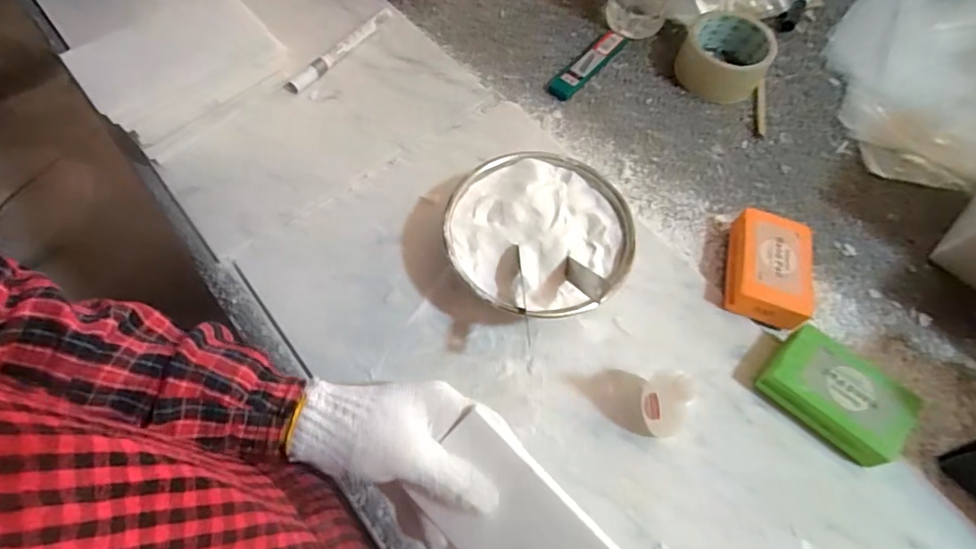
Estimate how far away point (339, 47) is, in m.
0.550
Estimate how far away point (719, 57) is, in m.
0.539
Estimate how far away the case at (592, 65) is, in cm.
57.5
